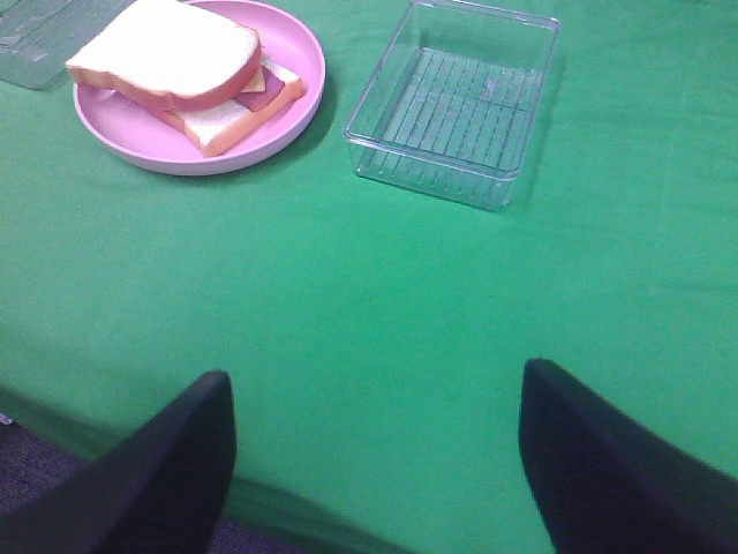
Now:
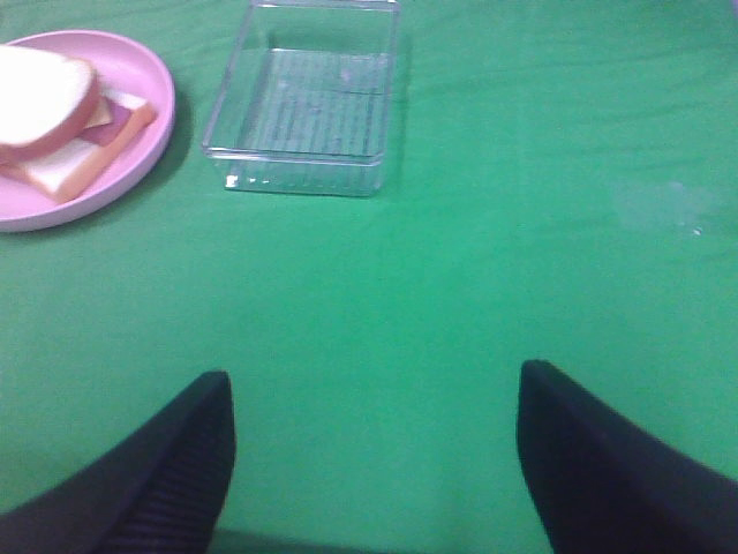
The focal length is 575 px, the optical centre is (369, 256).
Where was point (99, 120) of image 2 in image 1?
[255, 87]
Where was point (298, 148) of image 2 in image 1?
[432, 148]
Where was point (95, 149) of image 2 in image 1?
[245, 113]
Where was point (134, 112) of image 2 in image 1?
[286, 86]
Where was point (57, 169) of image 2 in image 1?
[210, 124]
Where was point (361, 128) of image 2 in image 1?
[498, 141]
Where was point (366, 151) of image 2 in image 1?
[499, 165]
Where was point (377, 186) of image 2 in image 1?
[505, 202]
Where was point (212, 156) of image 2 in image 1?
[350, 140]
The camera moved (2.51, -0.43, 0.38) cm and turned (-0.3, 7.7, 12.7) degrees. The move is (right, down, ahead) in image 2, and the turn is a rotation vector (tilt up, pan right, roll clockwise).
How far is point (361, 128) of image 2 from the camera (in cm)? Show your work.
In image 1: (498, 141)
Lens distortion: small
Corrected for the turn = (498, 141) rotated by (0.3, -7.7, -12.7) degrees = (391, 123)
Parallax in x = 391 - 361 = 30 px
Pixels from centre = 391 - 369 = 22 px
Depth = (focal length × move right - pixels from centre × move ahead) / parallax = (575 × 2.51 - 22 × 0.38) / 30 = (1443.25 - 8.36) / 30 = 1434.89 / 30 = 47.8 cm
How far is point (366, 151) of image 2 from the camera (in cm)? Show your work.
In image 1: (499, 165)
Lens distortion: small
Corrected for the turn = (499, 165) rotated by (0.3, -7.7, -12.7) degrees = (397, 146)
Parallax in x = 397 - 366 = 31 px
Pixels from centre = 397 - 369 = 28 px
Depth = (focal length × move right - pixels from centre × move ahead) / parallax = (575 × 2.51 - 28 × 0.38) / 31 = (1443.25 - 10.64) / 31 = 1432.61 / 31 = 46.2 cm
